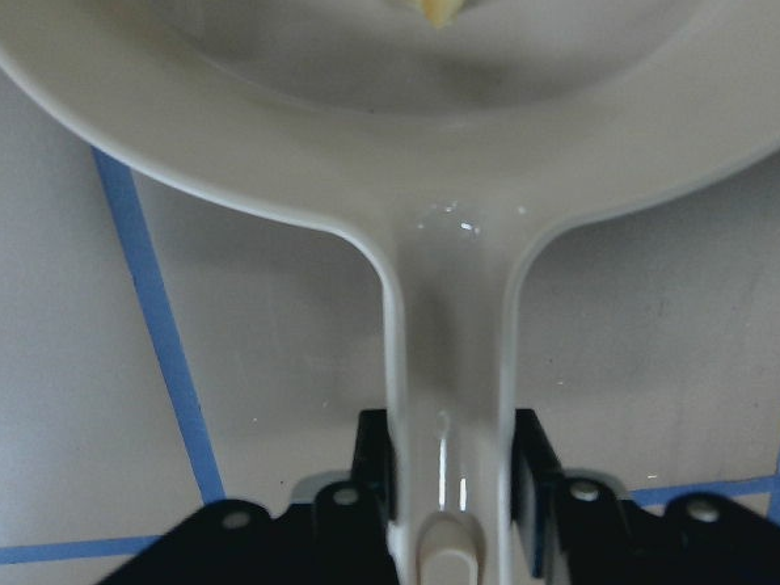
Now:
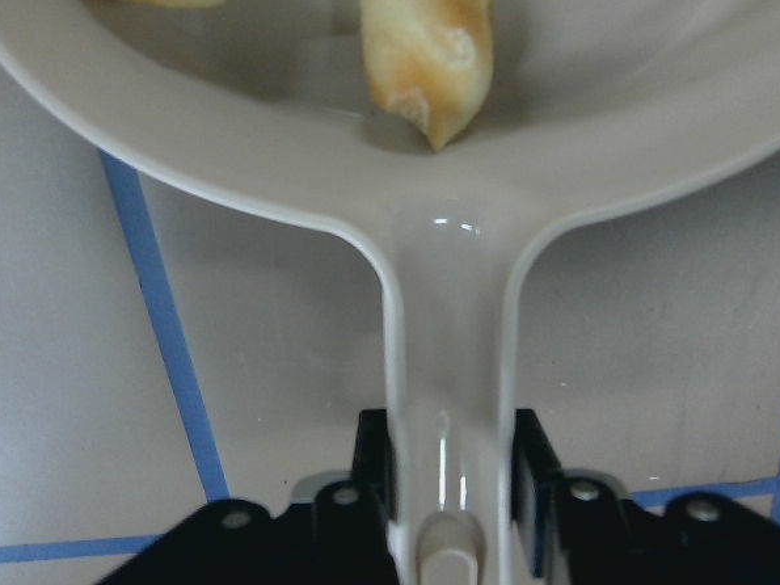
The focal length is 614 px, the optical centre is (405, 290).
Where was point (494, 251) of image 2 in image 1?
[493, 250]
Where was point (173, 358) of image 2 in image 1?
[168, 359]
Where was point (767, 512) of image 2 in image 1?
[765, 510]
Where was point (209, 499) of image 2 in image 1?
[205, 500]
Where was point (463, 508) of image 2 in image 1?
[463, 508]
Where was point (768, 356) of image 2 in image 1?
[766, 354]
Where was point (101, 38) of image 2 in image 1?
[94, 35]
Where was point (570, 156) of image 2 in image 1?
[569, 155]
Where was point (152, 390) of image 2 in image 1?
[147, 390]
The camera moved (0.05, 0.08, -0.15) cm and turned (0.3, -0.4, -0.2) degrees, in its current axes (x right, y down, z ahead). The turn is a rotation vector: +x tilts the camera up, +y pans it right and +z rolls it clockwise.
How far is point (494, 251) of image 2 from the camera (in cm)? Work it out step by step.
Match in image 1: (493, 250)
Lens distortion: small
Without the rotation = (493, 250) rotated by (-0.3, 0.4, 0.2) degrees = (497, 254)
Parallax in x = 497 - 494 = 3 px, too small to triangulate
Depth: about 15.3 cm
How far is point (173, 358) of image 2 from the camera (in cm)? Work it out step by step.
Match in image 1: (168, 359)
Lens distortion: small
Without the rotation = (168, 359) rotated by (-0.3, 0.4, 0.2) degrees = (173, 361)
Parallax in y = 361 - 358 = 3 px, too small to triangulate
Depth: about 22.0 cm
